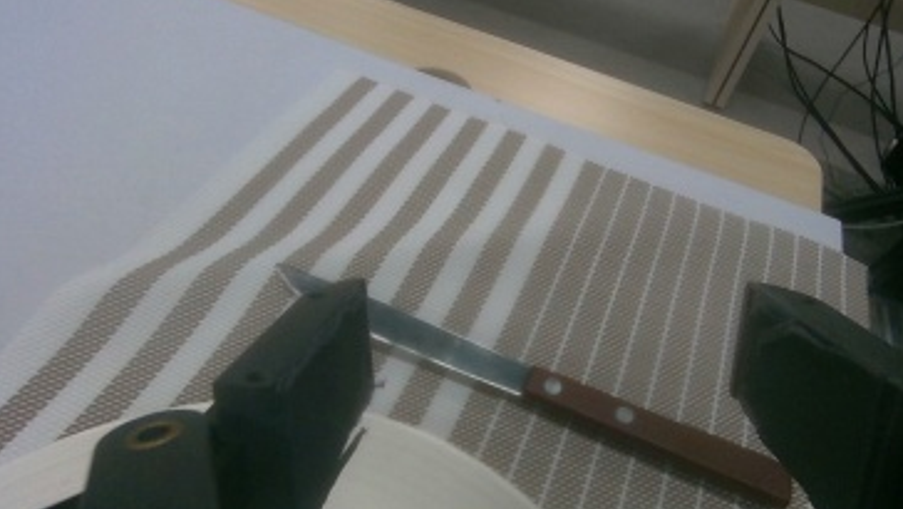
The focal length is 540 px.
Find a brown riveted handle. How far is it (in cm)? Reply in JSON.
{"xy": [745, 470], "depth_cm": 18.9}
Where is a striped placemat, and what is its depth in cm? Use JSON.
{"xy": [534, 249], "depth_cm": 24.7}
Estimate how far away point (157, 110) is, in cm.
27.0
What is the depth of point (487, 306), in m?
0.23
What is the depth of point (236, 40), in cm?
31.4
